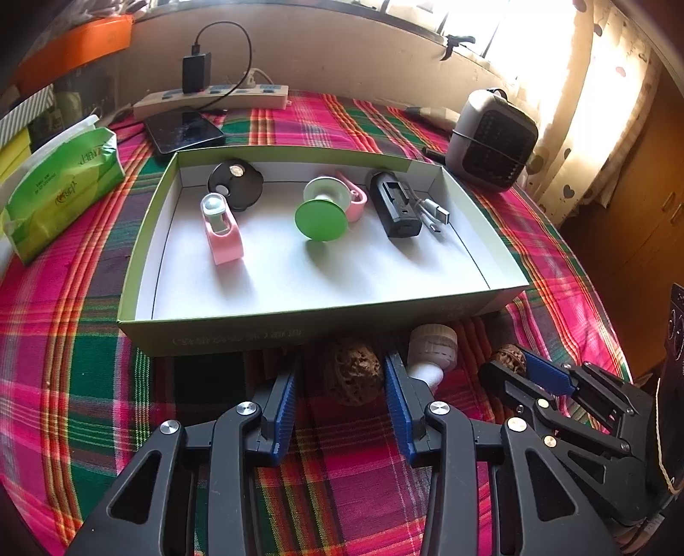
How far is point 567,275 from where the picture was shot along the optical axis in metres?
0.265

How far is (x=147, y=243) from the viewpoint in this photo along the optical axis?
113mm

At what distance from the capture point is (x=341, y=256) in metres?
0.172

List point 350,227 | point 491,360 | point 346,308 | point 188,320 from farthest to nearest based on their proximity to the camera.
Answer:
point 350,227, point 491,360, point 346,308, point 188,320

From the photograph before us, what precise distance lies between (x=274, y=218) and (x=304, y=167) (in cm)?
5.6

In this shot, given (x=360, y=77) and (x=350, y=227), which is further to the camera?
(x=360, y=77)

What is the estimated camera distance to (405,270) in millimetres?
179

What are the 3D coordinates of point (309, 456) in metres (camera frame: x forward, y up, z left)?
(0.103, -0.075, 0.015)

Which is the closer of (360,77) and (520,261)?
(520,261)

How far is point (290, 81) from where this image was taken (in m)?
0.402

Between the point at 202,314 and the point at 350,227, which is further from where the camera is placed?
the point at 350,227

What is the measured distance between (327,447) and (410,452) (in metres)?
0.054

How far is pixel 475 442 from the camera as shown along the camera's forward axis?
0.065 metres

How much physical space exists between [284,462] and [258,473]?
1.3cm

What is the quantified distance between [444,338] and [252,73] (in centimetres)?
44.8

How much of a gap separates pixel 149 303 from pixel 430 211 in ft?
0.721

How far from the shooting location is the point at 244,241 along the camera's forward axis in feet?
0.523

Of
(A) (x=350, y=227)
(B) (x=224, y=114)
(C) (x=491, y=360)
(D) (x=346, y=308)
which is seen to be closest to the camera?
(D) (x=346, y=308)

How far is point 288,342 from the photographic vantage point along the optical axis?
124 mm

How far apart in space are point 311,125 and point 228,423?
0.338m

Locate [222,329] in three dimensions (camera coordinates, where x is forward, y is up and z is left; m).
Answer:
(0.098, -0.016, 0.048)

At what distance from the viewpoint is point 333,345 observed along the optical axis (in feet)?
0.378

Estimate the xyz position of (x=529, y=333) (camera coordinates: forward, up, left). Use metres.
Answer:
(0.182, -0.036, -0.161)
